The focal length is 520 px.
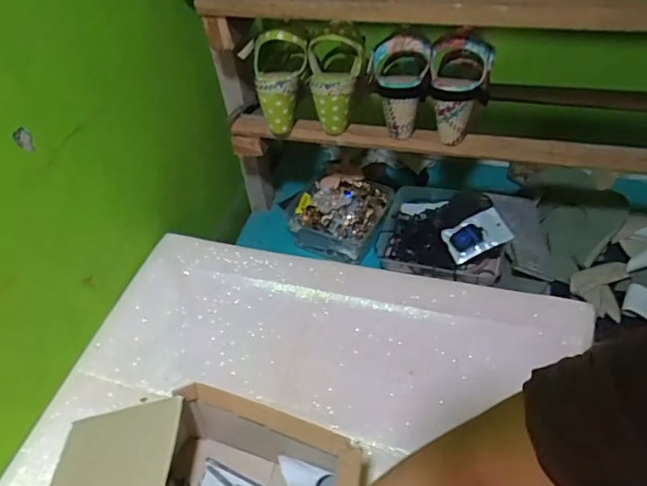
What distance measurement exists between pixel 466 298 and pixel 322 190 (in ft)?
1.233

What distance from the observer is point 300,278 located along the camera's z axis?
0.717 m

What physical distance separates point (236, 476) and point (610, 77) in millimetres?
816

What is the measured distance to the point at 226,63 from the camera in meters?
0.779

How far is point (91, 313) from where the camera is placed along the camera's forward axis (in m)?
0.676

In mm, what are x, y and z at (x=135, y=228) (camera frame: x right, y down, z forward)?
(-270, -21, 745)

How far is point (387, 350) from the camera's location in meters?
0.644

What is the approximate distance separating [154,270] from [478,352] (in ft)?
1.490

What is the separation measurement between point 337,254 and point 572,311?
0.389m

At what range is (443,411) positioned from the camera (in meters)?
0.587

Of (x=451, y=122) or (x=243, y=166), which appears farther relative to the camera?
(x=243, y=166)

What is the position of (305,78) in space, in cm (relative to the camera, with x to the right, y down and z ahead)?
(-2.8, -26.4, 82.9)

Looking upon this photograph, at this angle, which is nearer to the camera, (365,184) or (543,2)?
(543,2)

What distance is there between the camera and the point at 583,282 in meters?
0.789

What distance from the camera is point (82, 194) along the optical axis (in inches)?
25.17

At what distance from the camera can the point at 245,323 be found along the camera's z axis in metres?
0.692

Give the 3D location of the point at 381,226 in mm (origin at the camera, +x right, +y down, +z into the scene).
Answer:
(99, -28, 887)

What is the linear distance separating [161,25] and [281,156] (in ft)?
1.209

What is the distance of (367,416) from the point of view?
0.599 m

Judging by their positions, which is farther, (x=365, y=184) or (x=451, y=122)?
(x=365, y=184)

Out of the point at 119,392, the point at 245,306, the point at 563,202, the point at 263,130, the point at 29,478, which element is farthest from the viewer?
the point at 563,202

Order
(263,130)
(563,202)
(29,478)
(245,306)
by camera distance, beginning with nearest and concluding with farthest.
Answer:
(29,478) → (245,306) → (263,130) → (563,202)

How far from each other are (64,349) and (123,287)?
11.0cm
